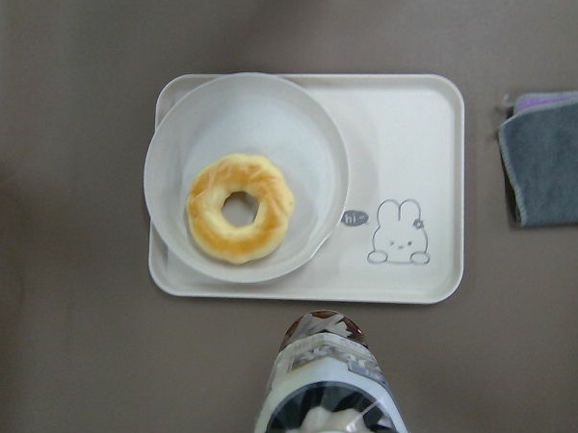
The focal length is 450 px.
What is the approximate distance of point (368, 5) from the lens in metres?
0.455

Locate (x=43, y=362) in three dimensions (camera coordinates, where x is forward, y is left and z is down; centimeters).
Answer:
(46.1, 25.2, 15.0)

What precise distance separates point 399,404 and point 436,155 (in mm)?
247

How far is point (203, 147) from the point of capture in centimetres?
45.6

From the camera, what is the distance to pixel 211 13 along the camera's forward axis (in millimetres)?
467

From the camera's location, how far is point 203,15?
0.467 m

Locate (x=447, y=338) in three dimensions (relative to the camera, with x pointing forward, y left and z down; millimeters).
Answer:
(433, -154, 118)

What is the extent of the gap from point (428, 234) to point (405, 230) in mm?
23

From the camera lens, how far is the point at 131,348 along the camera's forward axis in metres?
0.455

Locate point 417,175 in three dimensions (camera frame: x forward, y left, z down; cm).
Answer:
(44.2, -12.8, -4.1)

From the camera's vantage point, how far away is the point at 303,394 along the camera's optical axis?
0.669ft

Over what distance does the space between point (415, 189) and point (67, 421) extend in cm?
42.3

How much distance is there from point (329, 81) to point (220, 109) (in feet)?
0.377

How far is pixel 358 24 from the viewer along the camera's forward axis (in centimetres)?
45.5

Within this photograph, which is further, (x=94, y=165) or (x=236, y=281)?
(x=94, y=165)

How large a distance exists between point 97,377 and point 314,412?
0.344 meters

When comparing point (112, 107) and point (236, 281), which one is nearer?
point (236, 281)

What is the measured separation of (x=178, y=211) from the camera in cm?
45.1

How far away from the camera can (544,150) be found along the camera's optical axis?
0.426 metres

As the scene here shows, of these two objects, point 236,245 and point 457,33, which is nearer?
point 236,245

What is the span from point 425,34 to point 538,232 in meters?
0.227
